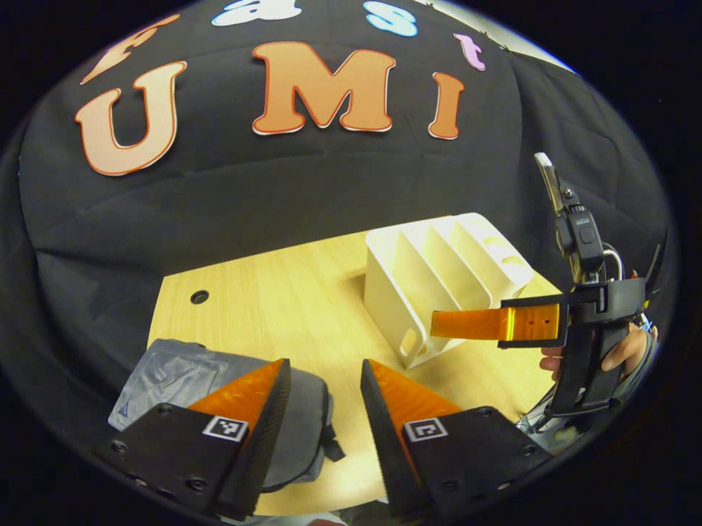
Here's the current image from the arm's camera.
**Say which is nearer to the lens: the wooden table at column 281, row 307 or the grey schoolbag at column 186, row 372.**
grey schoolbag

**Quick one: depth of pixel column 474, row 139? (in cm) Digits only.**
67.7

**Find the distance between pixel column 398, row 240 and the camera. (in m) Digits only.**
0.492

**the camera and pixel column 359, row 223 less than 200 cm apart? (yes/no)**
Yes.

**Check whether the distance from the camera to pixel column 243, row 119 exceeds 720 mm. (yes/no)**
No.

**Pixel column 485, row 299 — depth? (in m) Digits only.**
0.386

